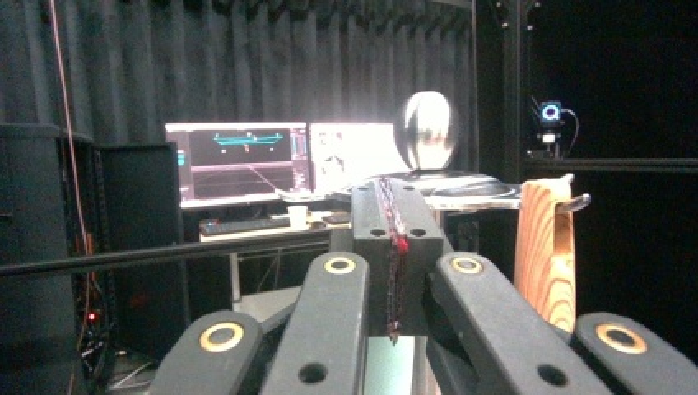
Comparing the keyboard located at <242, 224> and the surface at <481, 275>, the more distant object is the keyboard located at <242, 224>.
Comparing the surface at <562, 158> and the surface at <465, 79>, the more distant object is the surface at <465, 79>.
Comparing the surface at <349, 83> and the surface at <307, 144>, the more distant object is the surface at <349, 83>.
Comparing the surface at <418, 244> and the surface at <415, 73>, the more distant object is the surface at <415, 73>.
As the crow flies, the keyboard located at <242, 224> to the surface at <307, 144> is 0.47 m.
